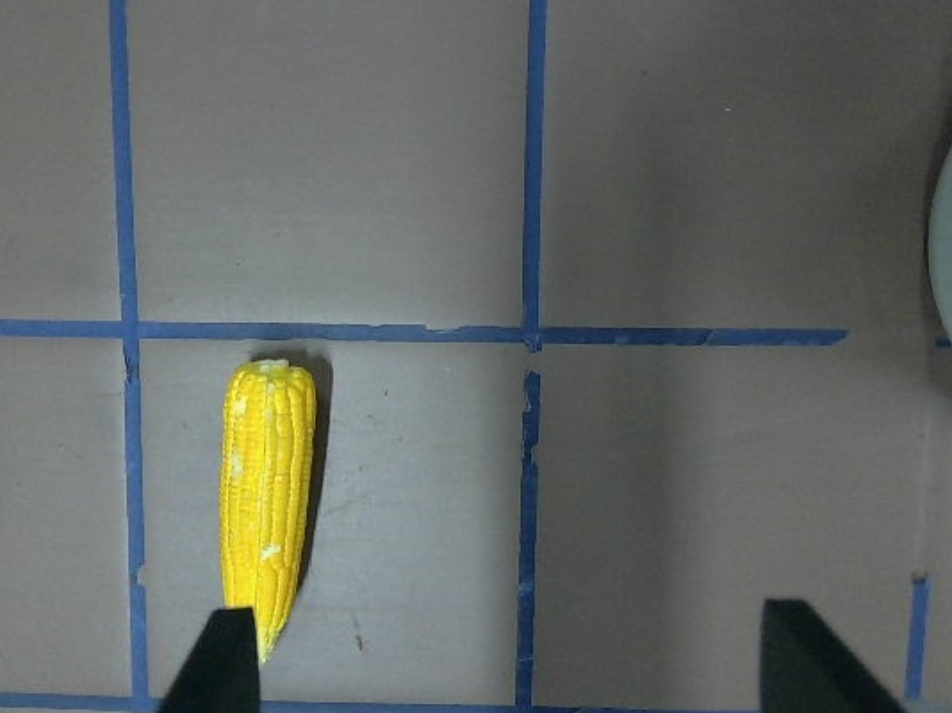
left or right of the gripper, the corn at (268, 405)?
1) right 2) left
2
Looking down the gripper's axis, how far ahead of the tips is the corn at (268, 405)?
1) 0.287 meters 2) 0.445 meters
1
